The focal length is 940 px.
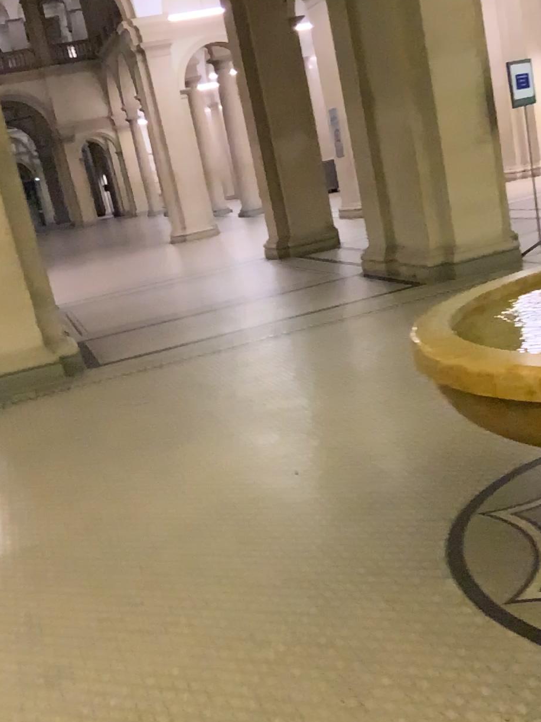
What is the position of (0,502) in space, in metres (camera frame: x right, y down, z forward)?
(-1.36, 0.71, 4.80)

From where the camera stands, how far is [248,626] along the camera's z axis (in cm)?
299

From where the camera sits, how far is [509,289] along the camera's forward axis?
3490 millimetres

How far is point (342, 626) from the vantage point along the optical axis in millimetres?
2859

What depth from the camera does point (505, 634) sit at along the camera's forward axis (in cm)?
260

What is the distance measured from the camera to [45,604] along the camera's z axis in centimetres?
349

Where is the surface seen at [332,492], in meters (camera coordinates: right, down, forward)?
(0.27, 0.56, 3.98)

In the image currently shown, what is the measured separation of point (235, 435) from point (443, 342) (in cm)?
239

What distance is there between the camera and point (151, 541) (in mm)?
3871

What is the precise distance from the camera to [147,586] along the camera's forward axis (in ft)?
11.3

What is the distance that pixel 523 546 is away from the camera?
3.08 m

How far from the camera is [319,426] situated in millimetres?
4859

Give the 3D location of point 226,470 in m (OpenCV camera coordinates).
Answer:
(-0.21, 0.53, 4.52)
